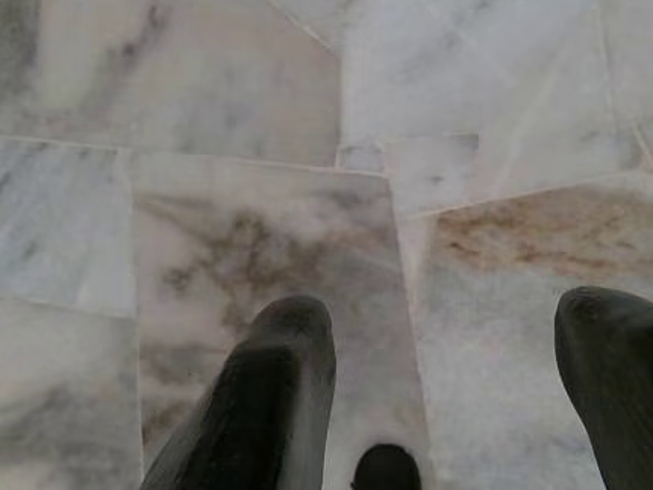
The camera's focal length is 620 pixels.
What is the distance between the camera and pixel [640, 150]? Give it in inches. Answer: 26.2 in
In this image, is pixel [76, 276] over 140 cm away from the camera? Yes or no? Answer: No
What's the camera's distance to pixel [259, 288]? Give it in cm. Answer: 70.7 cm
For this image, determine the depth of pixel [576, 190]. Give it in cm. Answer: 66.7 cm
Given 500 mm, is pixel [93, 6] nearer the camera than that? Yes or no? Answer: No
